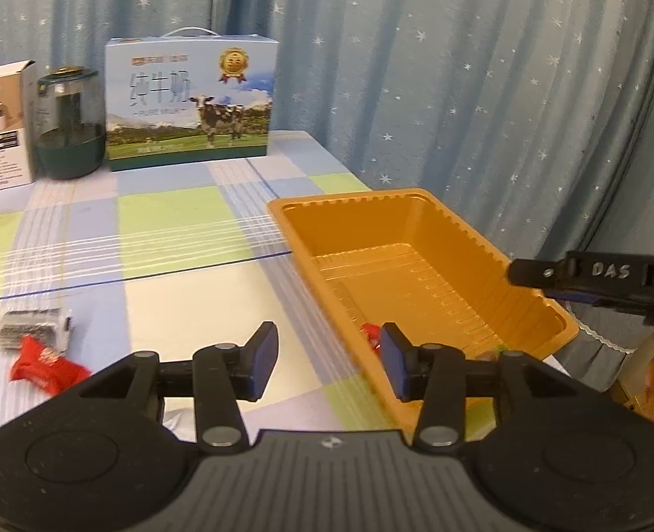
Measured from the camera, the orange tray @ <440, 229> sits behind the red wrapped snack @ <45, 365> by 8.5 in.
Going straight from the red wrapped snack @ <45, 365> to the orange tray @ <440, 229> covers 16.8 in.
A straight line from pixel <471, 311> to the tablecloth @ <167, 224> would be 14.5 in long.
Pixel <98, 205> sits 16.6 in from the camera.
